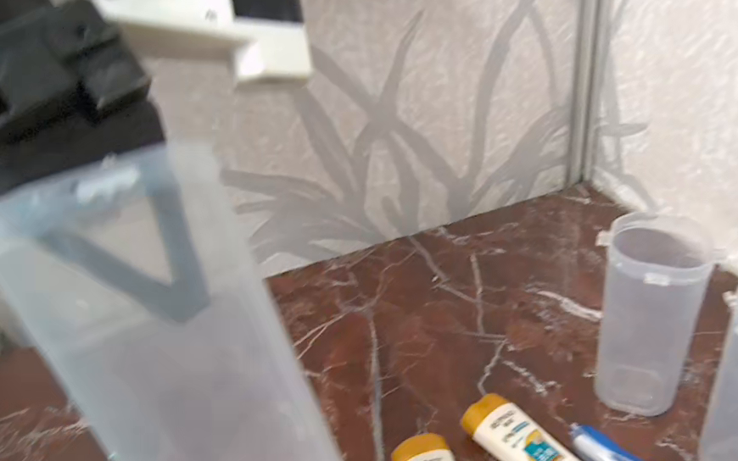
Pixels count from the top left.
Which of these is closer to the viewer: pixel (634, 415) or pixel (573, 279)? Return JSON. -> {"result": "pixel (634, 415)"}
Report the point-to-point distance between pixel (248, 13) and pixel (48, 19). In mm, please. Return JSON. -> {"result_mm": 75}
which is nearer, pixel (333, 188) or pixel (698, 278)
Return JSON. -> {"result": "pixel (698, 278)"}
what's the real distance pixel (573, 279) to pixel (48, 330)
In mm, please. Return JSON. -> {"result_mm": 512}
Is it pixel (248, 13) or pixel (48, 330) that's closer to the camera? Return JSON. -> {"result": "pixel (48, 330)"}
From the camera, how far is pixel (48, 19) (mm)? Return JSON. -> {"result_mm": 214}
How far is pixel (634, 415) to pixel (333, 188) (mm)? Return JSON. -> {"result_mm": 442}
